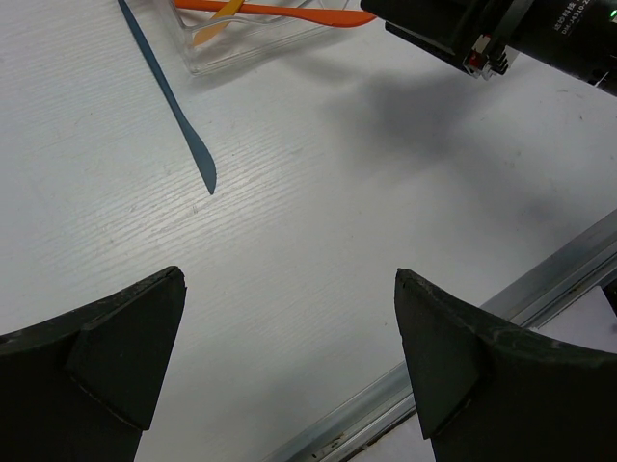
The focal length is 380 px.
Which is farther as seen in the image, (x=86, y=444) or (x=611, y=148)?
(x=611, y=148)

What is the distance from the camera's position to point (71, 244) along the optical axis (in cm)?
28.8

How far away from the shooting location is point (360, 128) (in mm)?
355

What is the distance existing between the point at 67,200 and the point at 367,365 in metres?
0.279

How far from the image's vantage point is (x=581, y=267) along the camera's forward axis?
15.15 inches

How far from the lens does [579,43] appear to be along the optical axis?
20.8 cm

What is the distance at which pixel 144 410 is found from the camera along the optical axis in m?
0.113

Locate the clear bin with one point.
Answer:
(235, 43)

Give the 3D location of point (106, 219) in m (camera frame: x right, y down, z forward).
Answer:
(-0.153, -0.012, 0.296)

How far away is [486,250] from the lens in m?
0.364

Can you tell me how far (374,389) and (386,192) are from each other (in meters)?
0.174

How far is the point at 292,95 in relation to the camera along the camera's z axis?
1.133ft

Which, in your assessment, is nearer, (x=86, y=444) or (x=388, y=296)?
(x=86, y=444)

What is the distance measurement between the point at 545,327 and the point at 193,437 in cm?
33.3

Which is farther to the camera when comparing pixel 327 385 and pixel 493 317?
pixel 327 385

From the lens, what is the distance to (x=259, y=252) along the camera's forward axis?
0.318m

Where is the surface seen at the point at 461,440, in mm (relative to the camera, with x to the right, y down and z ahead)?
(37, 48, 86)

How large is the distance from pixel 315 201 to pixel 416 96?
0.503 ft
